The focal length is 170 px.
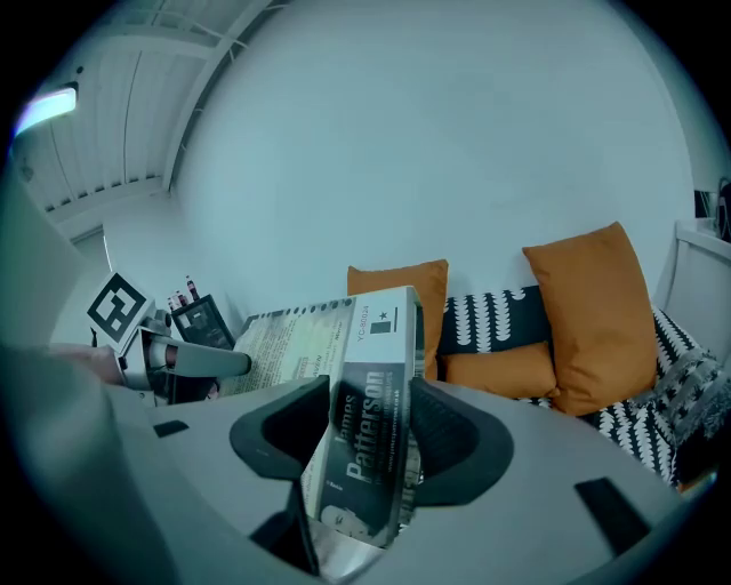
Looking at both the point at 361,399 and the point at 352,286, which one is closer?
the point at 361,399

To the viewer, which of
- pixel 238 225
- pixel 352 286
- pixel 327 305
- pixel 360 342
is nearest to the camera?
pixel 360 342

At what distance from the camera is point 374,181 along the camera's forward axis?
0.558 m

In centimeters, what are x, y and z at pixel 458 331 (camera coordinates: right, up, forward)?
(31.9, -13.8, 56.5)

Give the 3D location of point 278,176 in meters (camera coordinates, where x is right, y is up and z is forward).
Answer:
(-0.456, 0.587, 0.710)

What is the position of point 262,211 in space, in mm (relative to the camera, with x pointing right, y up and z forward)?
(-614, 468, 845)

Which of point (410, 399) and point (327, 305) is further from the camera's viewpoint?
point (327, 305)

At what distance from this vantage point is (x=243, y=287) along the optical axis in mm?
1268

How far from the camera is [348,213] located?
64.7cm

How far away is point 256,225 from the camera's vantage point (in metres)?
0.909

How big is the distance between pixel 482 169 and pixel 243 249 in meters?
1.411

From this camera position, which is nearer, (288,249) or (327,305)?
(327,305)

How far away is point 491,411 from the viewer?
55 millimetres

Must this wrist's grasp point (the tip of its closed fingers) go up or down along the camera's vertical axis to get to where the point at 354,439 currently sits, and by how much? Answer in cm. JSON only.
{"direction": "down", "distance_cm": 4.6}

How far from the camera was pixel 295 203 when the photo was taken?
733mm

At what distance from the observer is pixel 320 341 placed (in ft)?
0.446

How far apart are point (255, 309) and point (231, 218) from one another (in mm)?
751

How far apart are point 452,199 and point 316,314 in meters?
0.560

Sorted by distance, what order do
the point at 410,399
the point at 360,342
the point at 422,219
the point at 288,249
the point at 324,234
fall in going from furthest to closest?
the point at 288,249 → the point at 324,234 → the point at 422,219 → the point at 360,342 → the point at 410,399

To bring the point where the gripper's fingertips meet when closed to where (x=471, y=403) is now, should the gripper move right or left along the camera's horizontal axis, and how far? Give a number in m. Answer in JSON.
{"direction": "right", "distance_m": 0.054}

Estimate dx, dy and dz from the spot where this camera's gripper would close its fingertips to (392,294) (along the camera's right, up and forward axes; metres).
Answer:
(0.025, 0.052, 0.025)

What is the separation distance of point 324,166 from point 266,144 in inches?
17.60

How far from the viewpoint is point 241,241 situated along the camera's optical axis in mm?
1042

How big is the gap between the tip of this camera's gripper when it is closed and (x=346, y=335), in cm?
3.2

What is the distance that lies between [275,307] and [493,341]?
4.174 feet

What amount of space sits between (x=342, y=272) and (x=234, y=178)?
1021 millimetres

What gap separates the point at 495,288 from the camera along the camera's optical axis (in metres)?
0.530
